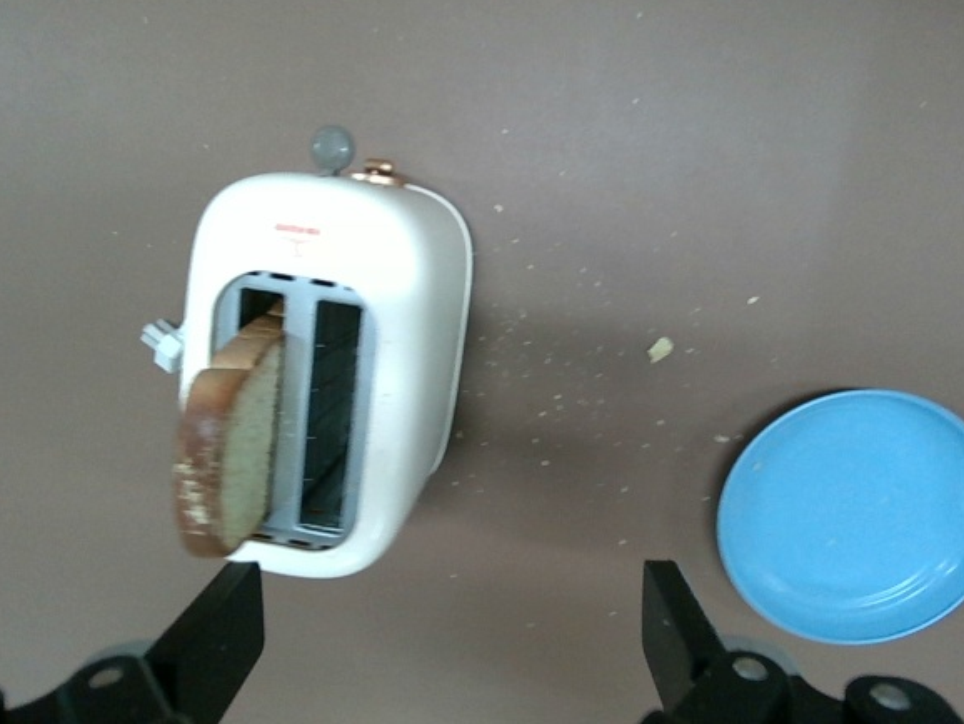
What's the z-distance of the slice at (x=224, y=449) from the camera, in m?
Roughly 0.285 m

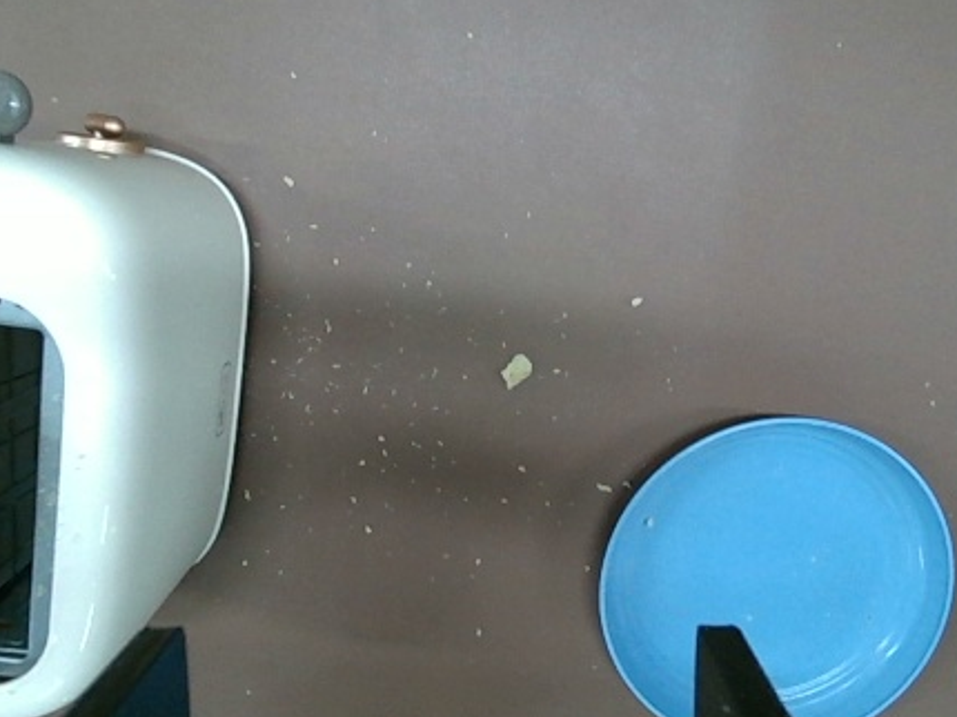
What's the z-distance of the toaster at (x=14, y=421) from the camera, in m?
Roughly 0.343 m

